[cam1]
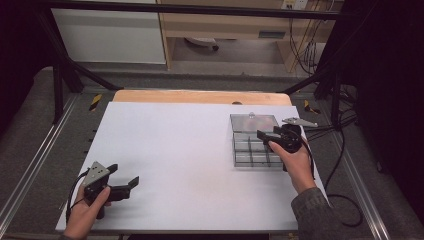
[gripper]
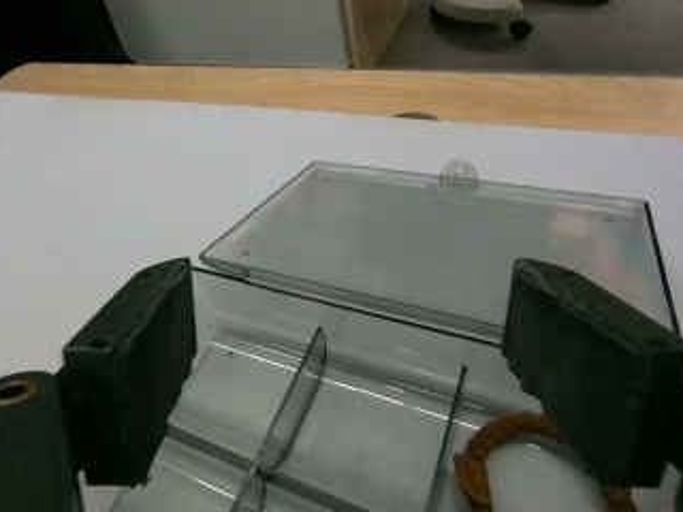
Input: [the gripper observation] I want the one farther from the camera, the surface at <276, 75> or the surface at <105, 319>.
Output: The surface at <276, 75> is further away.
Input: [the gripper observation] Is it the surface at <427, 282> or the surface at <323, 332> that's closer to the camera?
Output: the surface at <323, 332>
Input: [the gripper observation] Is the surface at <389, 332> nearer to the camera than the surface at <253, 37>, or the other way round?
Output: The surface at <389, 332> is closest.
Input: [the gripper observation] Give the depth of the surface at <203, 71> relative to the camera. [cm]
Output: Approximately 47.4 cm.
